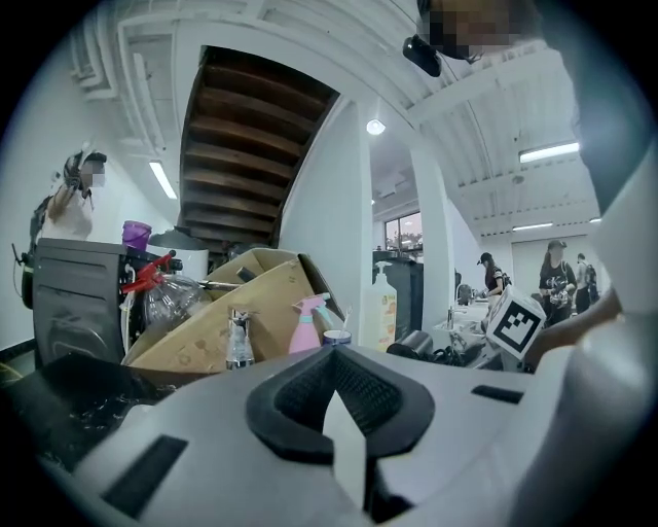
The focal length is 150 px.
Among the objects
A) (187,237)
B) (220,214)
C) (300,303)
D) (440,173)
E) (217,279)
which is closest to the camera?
(300,303)

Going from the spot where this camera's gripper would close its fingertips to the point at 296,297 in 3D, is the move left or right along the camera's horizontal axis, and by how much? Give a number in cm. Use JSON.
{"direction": "left", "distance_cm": 9.2}

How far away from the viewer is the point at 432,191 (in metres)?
1.28

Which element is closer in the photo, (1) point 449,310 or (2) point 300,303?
(2) point 300,303

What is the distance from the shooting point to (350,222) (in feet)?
3.17

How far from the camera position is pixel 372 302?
1.544 feet

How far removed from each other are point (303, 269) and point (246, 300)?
0.493 feet

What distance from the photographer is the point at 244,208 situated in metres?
1.71

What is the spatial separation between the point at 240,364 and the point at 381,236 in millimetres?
7942

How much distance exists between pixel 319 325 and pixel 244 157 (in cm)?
177.9

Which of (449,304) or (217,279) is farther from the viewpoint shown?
(449,304)

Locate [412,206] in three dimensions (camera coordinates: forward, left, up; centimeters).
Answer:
(562.3, -327.0, 233.6)

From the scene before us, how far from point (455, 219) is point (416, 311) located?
3.12 metres

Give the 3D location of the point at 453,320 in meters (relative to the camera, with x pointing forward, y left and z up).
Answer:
(0.999, -0.965, -0.445)

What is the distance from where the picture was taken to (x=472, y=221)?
123.69 inches

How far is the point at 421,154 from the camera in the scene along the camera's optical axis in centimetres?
135.2

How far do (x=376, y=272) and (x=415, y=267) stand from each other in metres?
0.58

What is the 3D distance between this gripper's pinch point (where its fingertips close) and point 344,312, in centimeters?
85.8

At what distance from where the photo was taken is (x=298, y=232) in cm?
168.6

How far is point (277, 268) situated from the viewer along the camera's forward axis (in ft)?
1.11

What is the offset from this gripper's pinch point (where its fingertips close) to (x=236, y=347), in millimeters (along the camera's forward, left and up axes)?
(120, 174, -93)

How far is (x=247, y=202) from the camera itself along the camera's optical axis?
172.5cm

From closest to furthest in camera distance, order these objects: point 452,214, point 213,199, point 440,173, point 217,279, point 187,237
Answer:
point 217,279, point 187,237, point 440,173, point 213,199, point 452,214

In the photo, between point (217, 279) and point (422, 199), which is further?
point (422, 199)

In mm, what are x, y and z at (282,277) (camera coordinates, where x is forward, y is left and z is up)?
(346, 113, -30)

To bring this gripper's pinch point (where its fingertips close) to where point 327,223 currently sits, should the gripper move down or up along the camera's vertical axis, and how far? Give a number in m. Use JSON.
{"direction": "up", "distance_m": 0.373}

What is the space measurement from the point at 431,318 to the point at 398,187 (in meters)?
5.77
